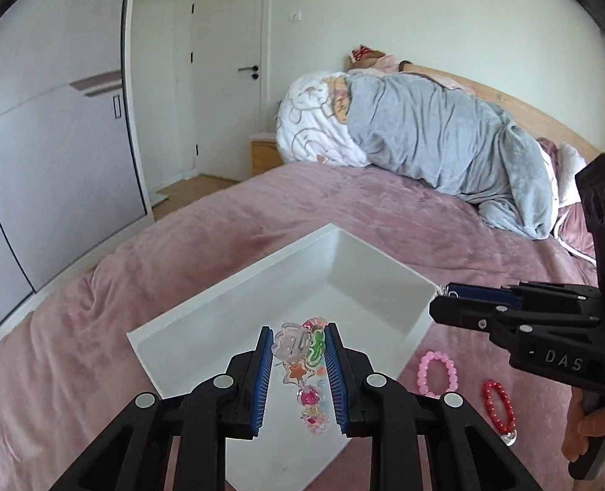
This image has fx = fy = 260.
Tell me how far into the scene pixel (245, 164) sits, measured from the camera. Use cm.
207.4 cm

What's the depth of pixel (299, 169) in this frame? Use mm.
784 mm

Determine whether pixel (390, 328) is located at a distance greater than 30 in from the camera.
no

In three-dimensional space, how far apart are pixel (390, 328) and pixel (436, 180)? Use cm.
70.2 cm

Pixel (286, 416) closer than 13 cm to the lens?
no

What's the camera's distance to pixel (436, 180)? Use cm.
82.6 cm

